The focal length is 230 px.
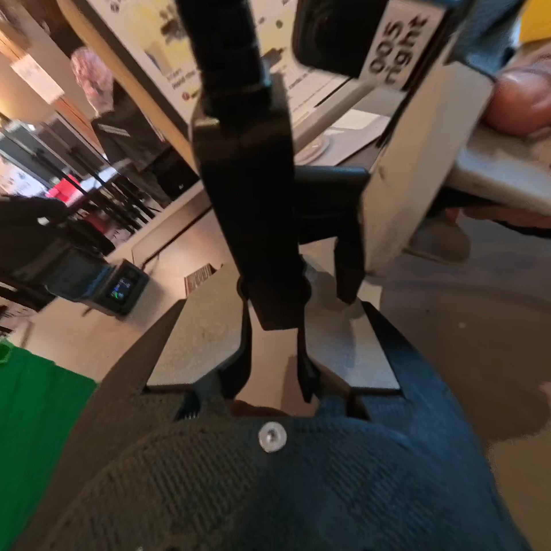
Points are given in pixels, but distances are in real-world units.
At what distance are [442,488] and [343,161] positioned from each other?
1.147 ft

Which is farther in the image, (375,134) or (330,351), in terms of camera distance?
(375,134)

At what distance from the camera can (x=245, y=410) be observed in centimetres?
18.1

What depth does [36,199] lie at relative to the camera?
148.6 cm

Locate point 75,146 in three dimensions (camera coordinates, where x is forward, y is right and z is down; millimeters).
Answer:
(1271, -1099, -707)

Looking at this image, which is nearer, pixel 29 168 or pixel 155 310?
pixel 155 310

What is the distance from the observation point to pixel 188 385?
0.063 meters

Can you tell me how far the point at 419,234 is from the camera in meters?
0.107

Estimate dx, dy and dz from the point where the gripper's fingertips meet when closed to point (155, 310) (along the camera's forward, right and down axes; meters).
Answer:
(0.165, -0.164, 0.063)

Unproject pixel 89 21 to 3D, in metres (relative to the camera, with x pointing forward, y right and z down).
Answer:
(0.191, -0.154, -0.210)

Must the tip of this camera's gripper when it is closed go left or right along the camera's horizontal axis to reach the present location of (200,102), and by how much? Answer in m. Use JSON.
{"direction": "left", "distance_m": 0.018}

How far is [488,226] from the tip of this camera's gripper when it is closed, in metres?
0.169

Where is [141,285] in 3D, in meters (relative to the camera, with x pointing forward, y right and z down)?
(0.363, -0.211, 0.016)

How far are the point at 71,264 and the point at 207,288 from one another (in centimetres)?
35.9

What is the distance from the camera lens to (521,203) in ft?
0.236

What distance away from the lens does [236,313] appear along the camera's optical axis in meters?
0.087

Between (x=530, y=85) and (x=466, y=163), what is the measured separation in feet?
0.121

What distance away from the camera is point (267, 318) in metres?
0.117

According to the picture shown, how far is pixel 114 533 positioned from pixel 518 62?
0.176m

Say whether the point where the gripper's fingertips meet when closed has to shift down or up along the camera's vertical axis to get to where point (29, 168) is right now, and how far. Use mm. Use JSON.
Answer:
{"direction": "up", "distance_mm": 597}

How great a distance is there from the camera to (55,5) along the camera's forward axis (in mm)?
3841

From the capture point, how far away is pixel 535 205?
0.234ft

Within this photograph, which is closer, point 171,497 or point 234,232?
point 171,497

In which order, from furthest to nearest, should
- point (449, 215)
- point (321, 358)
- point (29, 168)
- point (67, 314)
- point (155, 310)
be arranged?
point (29, 168), point (67, 314), point (155, 310), point (449, 215), point (321, 358)

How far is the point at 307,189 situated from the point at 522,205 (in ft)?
0.221

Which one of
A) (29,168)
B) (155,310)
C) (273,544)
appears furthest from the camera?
(29,168)
